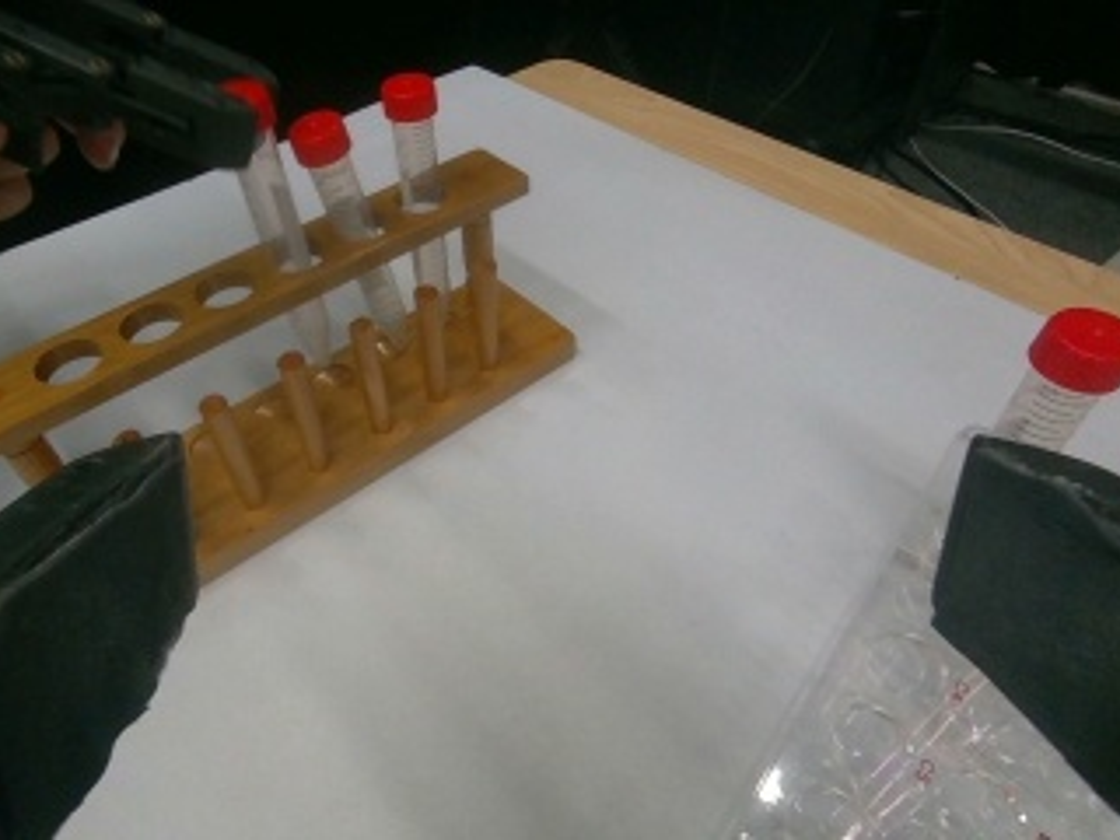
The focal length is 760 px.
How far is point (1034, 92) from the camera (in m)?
1.814
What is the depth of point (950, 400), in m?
0.341
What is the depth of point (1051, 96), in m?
1.800
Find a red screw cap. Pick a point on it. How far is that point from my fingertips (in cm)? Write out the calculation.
Where the fingertips would meet: pixel (545, 464), depth ~ 11.2 cm
Red screw cap: pixel (1086, 351), depth ~ 18.0 cm
Ahead = object depth - fingertip depth = 18.0 - 11.2 = 6.8 cm
Right of the fingertips ~ 13.4 cm
Down from the fingertips ~ -2.3 cm
Distance = sqrt(ahead**2 + right**2 + down**2) = sqrt(6.8**2 + 13.4**2 + (-2.3)**2) = 15.2 cm
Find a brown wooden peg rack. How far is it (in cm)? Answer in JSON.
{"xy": [292, 446], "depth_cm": 32.1}
